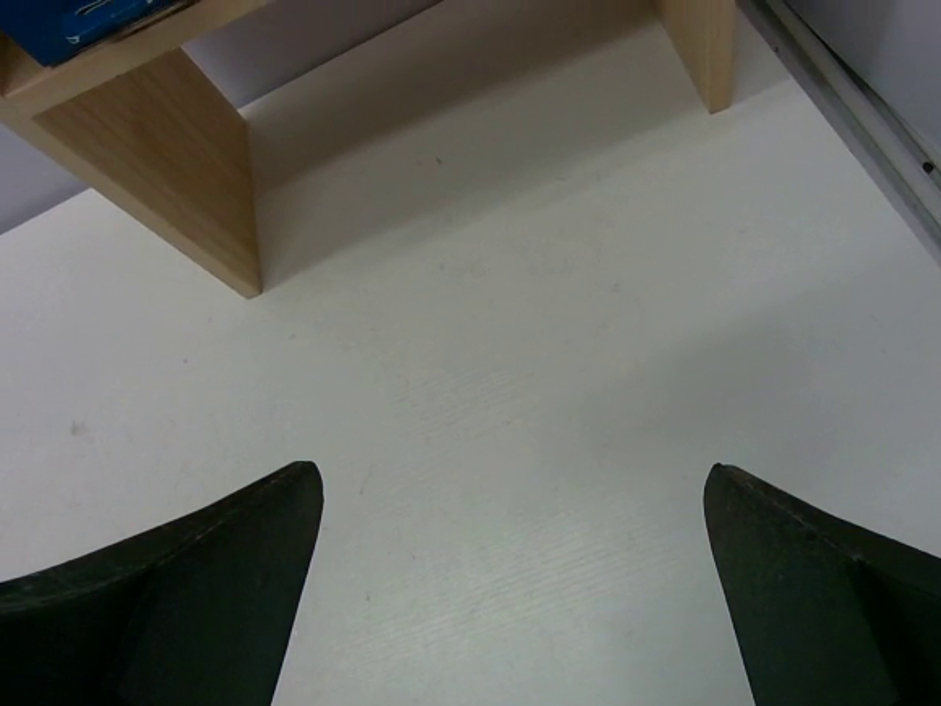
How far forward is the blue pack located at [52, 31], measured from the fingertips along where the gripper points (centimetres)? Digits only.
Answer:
23.8
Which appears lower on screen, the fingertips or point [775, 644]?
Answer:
point [775, 644]
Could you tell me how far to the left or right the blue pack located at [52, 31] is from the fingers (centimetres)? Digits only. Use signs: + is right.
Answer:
-21.4
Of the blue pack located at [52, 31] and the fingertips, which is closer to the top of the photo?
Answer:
the blue pack located at [52, 31]
